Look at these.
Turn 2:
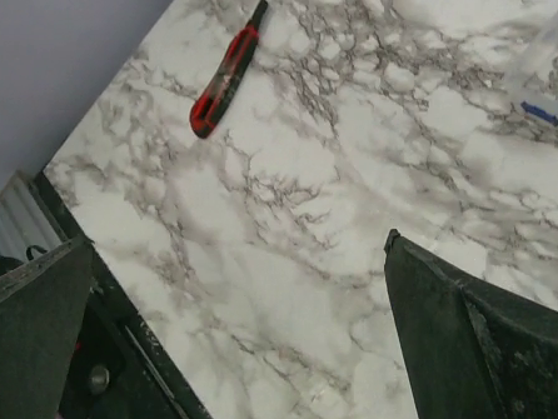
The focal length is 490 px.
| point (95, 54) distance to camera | 0.70 m. |
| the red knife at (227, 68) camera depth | 0.57 m. |
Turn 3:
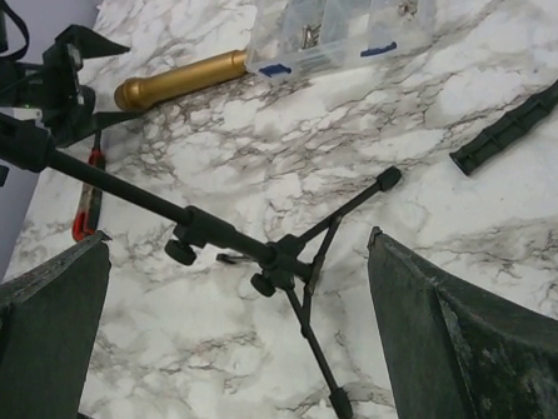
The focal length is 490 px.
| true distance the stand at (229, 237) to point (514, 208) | 0.20 m. |
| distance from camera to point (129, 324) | 0.55 m. |
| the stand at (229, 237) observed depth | 0.33 m. |
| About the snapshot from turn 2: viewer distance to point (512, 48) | 0.44 m. |
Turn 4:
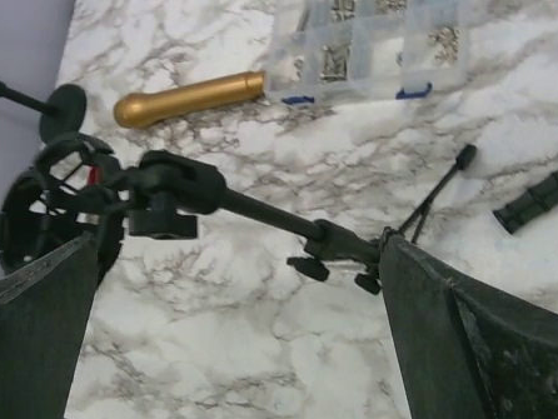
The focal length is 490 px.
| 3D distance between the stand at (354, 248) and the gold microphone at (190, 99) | 0.34 m. |
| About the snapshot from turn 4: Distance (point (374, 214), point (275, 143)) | 0.14 m. |
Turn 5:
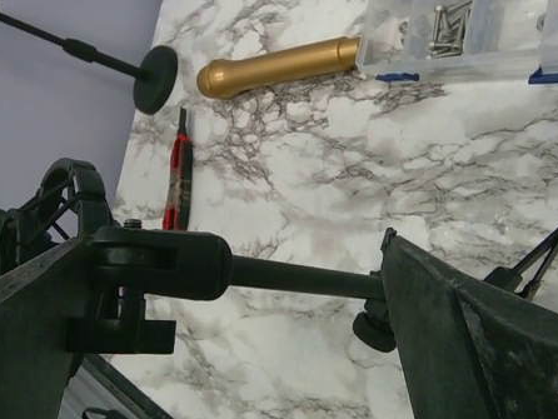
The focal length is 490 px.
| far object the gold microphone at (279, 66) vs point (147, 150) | Point (147, 150). |
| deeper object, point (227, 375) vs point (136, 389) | Point (136, 389). |
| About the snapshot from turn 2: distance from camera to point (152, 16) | 0.73 m. |
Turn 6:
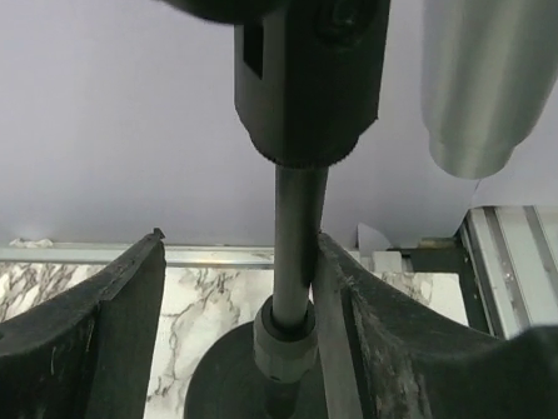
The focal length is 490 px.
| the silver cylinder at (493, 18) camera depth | 0.09 m. |
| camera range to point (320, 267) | 0.12 m. |
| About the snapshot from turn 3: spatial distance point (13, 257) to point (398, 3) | 0.69 m. |
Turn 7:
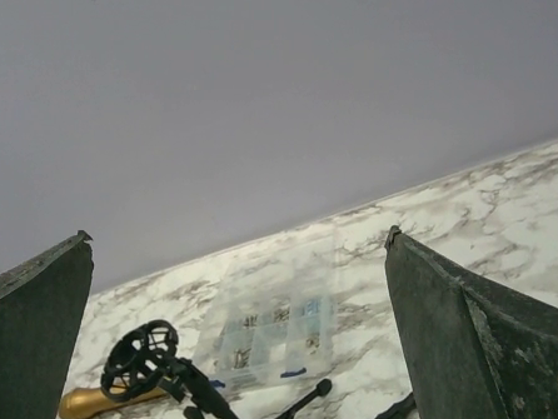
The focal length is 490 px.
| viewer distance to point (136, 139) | 0.83 m. |
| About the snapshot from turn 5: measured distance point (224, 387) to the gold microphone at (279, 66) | 0.34 m. |
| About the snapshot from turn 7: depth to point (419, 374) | 0.12 m. |
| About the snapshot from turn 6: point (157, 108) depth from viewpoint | 0.28 m. |
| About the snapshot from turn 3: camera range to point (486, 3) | 0.42 m. |
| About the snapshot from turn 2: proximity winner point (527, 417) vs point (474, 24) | Point (527, 417). |
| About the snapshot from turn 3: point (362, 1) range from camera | 0.48 m. |
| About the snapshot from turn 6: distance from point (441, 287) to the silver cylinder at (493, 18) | 0.27 m. |
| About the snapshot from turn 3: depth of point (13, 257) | 0.78 m. |
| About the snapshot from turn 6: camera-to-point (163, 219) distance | 0.37 m. |
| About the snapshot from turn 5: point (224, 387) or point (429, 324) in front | Point (429, 324). |
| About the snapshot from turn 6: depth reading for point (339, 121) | 0.08 m. |
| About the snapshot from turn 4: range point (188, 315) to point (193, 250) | 0.07 m. |
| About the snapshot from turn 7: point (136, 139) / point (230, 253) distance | 0.27 m. |
